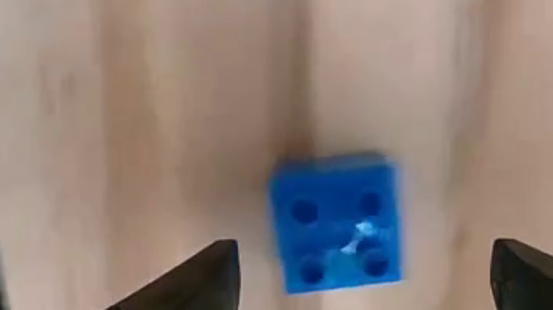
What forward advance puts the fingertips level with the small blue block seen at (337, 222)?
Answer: Roughly 2.0cm
